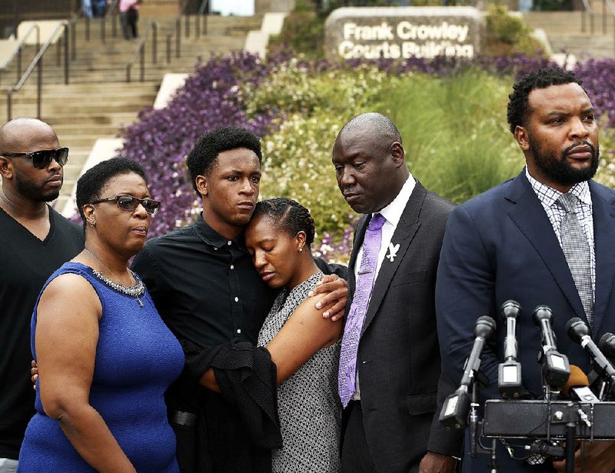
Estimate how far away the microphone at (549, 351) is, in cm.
313.3
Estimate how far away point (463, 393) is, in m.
3.090
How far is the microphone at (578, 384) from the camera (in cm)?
340.8
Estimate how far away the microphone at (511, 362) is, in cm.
314.1
